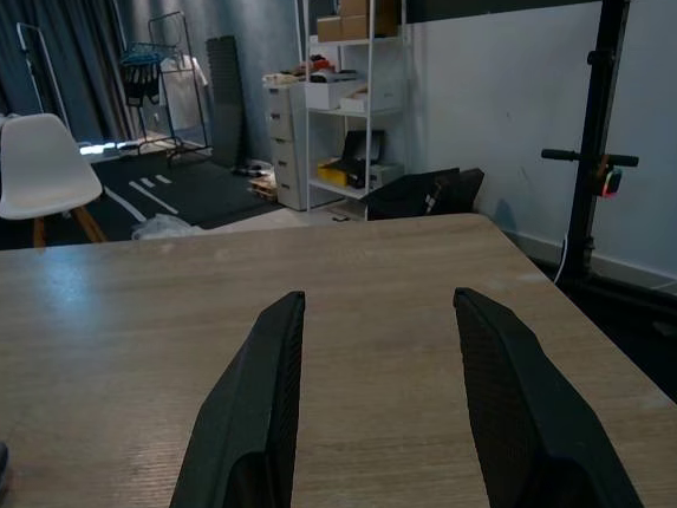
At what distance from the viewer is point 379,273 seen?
520 millimetres

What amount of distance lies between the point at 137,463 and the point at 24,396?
5.24 inches

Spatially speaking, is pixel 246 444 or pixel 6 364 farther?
pixel 6 364

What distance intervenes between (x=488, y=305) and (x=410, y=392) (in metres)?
0.270

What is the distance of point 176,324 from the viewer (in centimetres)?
44.7

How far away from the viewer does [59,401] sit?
358 mm

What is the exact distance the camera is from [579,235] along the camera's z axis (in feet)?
4.391

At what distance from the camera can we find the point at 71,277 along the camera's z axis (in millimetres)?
547

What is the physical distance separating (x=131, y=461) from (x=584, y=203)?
1292 mm

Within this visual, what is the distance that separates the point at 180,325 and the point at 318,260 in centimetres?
17.6

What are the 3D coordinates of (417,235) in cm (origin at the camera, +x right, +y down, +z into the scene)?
(10.0, -2.4, 60.5)

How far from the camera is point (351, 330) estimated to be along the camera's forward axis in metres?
0.426

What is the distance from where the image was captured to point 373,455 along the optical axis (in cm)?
30.1

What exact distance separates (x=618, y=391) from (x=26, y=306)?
54.4cm

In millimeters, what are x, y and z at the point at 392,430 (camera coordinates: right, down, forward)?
(36, 117, 319)

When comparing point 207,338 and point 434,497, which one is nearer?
point 434,497

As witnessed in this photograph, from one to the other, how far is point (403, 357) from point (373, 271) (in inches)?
5.94

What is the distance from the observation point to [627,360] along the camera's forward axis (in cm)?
36.8

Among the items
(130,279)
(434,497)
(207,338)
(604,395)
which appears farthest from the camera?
(130,279)

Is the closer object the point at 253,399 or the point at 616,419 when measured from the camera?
the point at 253,399

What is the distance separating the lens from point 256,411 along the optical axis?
0.070 metres

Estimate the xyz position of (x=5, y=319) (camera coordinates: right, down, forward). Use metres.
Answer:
(-0.332, 0.065, 0.469)

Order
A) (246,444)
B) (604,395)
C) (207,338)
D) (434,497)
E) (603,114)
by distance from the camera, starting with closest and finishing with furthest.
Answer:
(246,444)
(434,497)
(604,395)
(207,338)
(603,114)
